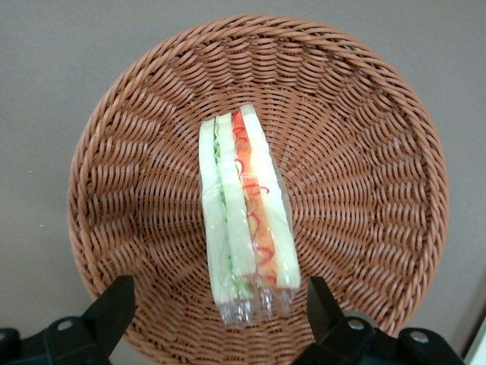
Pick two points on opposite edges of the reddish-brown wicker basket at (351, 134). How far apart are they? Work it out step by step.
Actual size ≈ 28.7 cm
Opposite edges: (69, 189), (447, 189)
Size in pixels = 447 - 69 = 378 px
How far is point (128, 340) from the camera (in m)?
0.23
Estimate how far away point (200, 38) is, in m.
0.21
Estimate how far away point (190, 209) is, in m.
0.26
